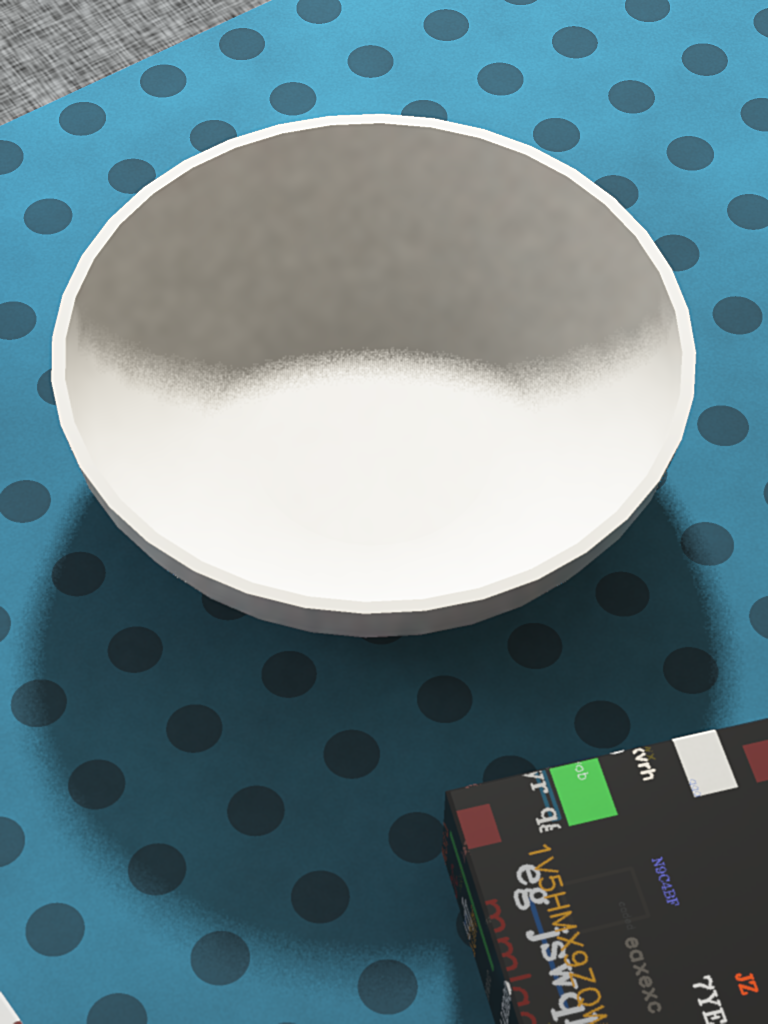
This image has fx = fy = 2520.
Looking through the camera, the bowl near 373,373 is about 61 centimeters away.
The nearer to the camera, of the spot at pixel 61,74 and the spot at pixel 614,334, is the spot at pixel 614,334.
The spot at pixel 302,721 lies at roughly 56 centimeters from the camera.
The distance from the camera to the spot at pixel 243,443 is 60 centimeters.
The distance from the spot at pixel 729,205 to the bowl near 373,373 is 11 centimeters.
Taking depth into account, the spot at pixel 614,334 and the spot at pixel 61,74 are 129 centimeters apart.
